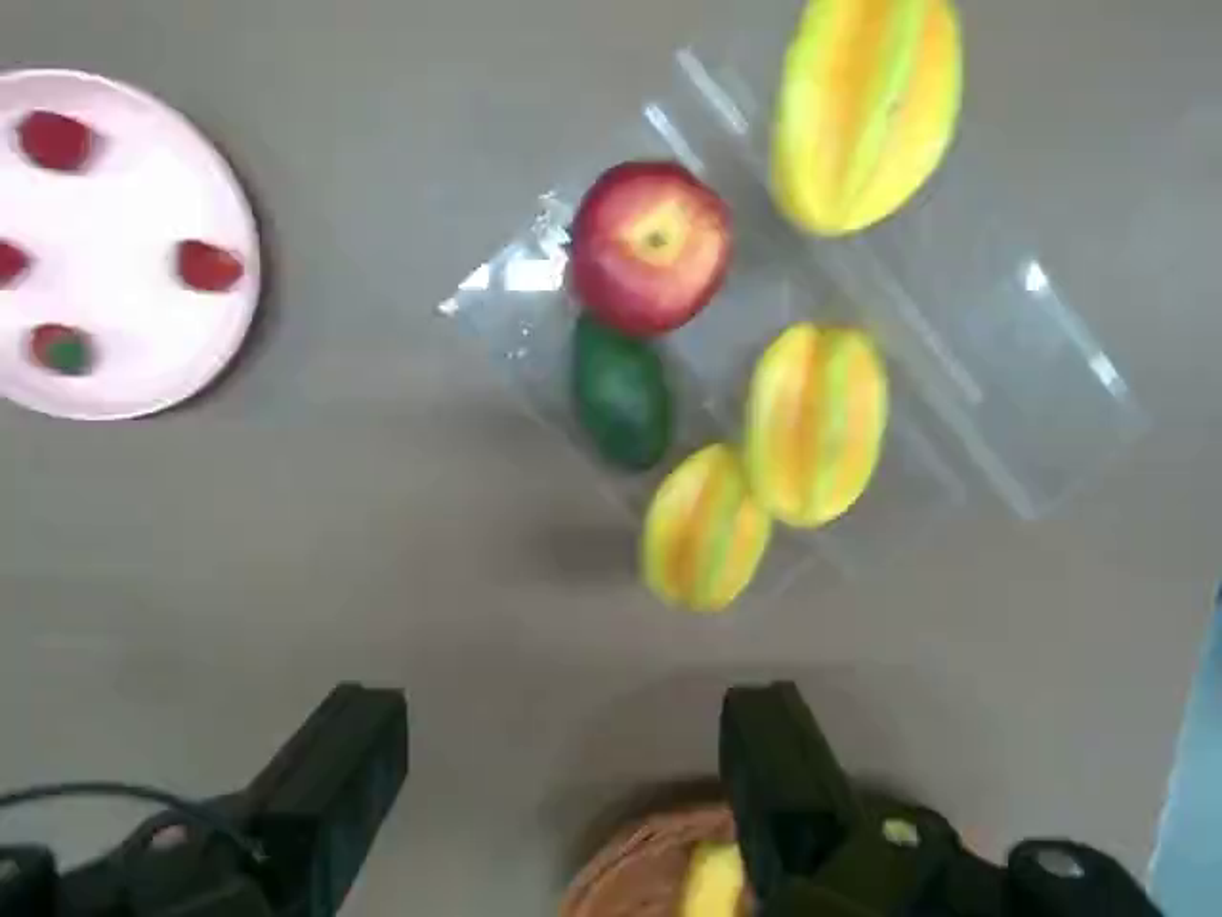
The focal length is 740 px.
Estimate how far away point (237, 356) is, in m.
0.472
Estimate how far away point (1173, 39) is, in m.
0.474
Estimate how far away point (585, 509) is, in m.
0.509
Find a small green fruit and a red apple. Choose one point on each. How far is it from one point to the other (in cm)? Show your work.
Small green fruit: pixel (621, 392), depth ≈ 41.2 cm
Red apple: pixel (652, 245), depth ≈ 32.3 cm
Gap in the image plane ≈ 5.7 cm
Depth gap = 41.2 − 32.3 = 8.9 cm
Distance = √(gap in the image plane² + depth gap²) = √(5.7² + 8.9²) = 10.6 cm
